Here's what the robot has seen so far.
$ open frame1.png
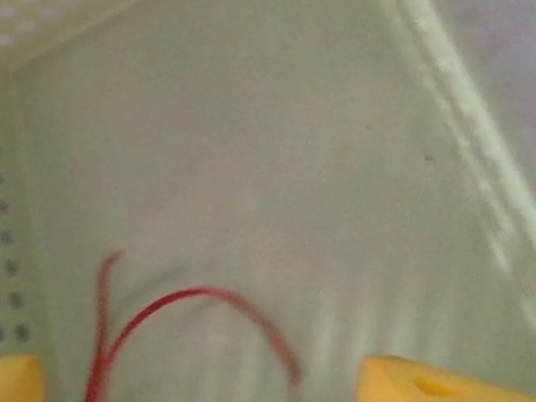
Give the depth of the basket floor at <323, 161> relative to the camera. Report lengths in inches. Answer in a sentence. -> The camera's distance to the basket floor at <323, 161> comes out to 10.2 inches.
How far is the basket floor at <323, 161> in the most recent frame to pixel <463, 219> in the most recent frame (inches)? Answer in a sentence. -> A straight line from the basket floor at <323, 161> in the most recent frame to pixel <463, 219> in the most recent frame would be 2.3 inches long.
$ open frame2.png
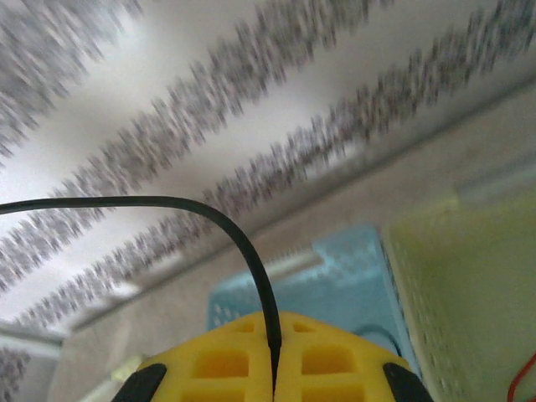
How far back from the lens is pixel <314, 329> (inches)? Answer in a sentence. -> Pixel <314, 329> lies at roughly 3.1 inches from the camera.
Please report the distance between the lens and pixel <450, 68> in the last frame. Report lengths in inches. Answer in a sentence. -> Pixel <450, 68> in the last frame lies at roughly 13.6 inches from the camera.
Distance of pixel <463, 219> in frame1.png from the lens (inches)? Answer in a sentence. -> The distance from the camera to pixel <463, 219> in frame1.png is 9.4 inches.
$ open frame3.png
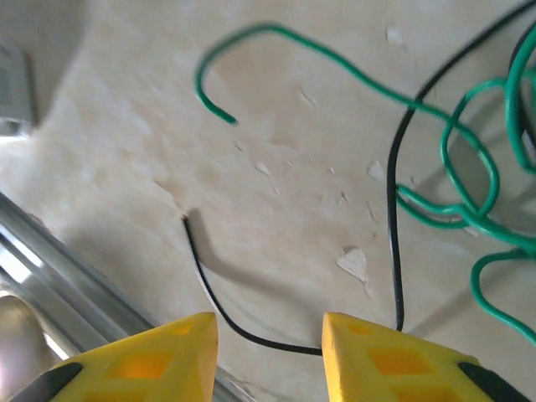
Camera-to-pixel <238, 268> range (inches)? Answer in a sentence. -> Pixel <238, 268> lies at roughly 6.9 inches from the camera.
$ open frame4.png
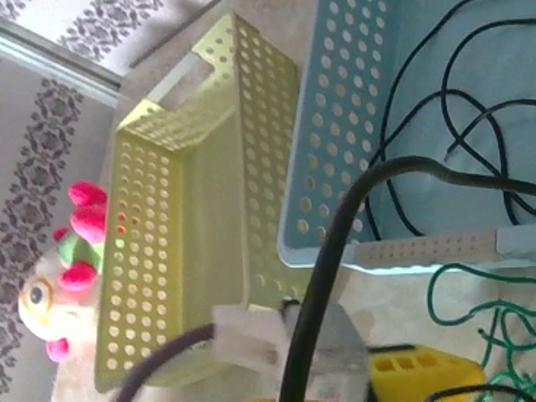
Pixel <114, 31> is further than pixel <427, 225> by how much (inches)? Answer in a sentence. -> From the camera, pixel <114, 31> is more distant than pixel <427, 225> by 18.6 inches.
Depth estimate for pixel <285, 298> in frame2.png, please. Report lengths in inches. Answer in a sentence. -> Measured from the camera, pixel <285, 298> in frame2.png is 15.5 inches away.
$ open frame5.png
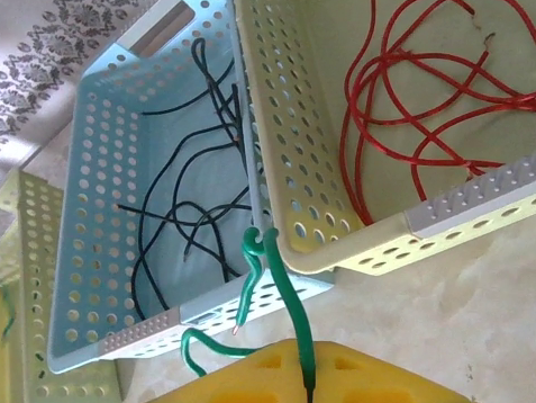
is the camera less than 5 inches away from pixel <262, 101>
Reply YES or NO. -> NO
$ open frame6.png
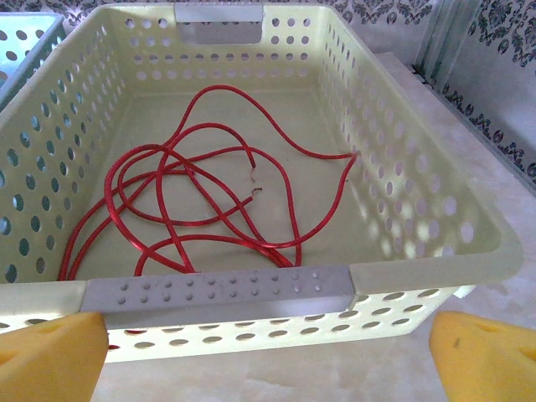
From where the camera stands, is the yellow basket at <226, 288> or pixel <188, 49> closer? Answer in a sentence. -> From the camera's viewpoint, the closer of the yellow basket at <226, 288> and pixel <188, 49> is the yellow basket at <226, 288>.
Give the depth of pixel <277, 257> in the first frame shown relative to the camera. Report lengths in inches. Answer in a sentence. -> The photo places pixel <277, 257> in the first frame shown at a depth of 10.1 inches.
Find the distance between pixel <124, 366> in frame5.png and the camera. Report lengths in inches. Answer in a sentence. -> The camera sees pixel <124, 366> in frame5.png at a depth of 15.9 inches.
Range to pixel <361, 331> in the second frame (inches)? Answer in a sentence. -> Pixel <361, 331> in the second frame is at a depth of 13.0 inches.
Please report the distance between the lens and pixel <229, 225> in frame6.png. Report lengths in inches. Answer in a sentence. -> In camera coordinates, pixel <229, 225> in frame6.png has a depth of 8.3 inches.
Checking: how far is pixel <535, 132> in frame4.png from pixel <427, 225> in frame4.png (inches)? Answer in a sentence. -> The distance separating pixel <535, 132> in frame4.png and pixel <427, 225> in frame4.png is roughly 3.4 inches.
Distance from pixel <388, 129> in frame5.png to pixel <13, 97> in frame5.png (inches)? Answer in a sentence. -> The 3D distance between pixel <13, 97> in frame5.png and pixel <388, 129> in frame5.png comes to 22.0 inches.
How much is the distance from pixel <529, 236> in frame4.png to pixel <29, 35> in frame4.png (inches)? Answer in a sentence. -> Going straight from pixel <529, 236> in frame4.png to pixel <29, 35> in frame4.png covers 32.5 inches.
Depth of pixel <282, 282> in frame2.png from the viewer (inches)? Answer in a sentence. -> The camera's distance to pixel <282, 282> in frame2.png comes out to 14.5 inches.
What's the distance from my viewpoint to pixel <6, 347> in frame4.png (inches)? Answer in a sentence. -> Judging by eye, pixel <6, 347> in frame4.png is 30.6 inches from the camera.
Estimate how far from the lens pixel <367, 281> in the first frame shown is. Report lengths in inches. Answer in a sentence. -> The camera is separated from pixel <367, 281> in the first frame shown by 9.7 inches.
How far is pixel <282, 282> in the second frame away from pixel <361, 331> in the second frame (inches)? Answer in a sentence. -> Measured point to point, pixel <282, 282> in the second frame and pixel <361, 331> in the second frame are 3.8 inches apart.
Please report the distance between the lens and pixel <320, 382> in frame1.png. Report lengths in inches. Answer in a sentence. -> Relative to the camera, pixel <320, 382> in frame1.png sits at a depth of 9.6 inches.
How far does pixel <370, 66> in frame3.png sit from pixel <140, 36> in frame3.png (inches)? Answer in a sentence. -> The real-world distance between pixel <140, 36> in frame3.png and pixel <370, 66> in frame3.png is approximately 5.3 inches.
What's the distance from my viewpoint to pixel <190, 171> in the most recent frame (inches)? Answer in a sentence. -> The z-distance from the camera to pixel <190, 171> in the most recent frame is 9.7 inches.
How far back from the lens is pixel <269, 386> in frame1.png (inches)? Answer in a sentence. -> Pixel <269, 386> in frame1.png lies at roughly 9.8 inches from the camera.
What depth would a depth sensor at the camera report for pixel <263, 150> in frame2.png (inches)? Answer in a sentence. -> Along the camera's viewing axis, pixel <263, 150> in frame2.png is 16.1 inches out.
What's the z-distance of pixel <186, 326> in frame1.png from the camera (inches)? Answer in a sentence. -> Looking through the camera, pixel <186, 326> in frame1.png is about 10.4 inches away.
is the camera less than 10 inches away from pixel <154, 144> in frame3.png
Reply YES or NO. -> YES
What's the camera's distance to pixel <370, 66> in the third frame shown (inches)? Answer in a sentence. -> The estimated depth of pixel <370, 66> in the third frame shown from the camera is 5.4 inches.
